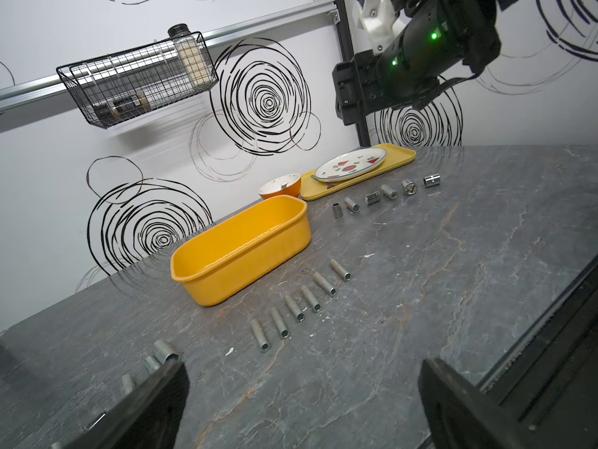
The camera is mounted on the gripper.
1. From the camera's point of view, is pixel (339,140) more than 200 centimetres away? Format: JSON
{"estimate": false}
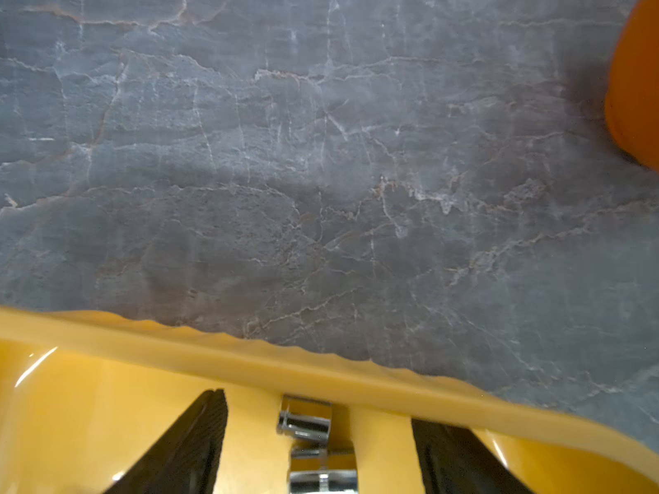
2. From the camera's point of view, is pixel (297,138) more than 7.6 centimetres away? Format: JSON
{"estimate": true}
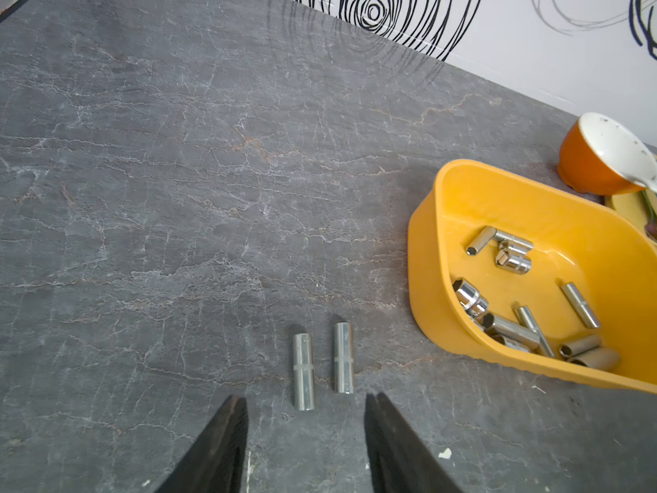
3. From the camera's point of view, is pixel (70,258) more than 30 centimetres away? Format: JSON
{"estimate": false}
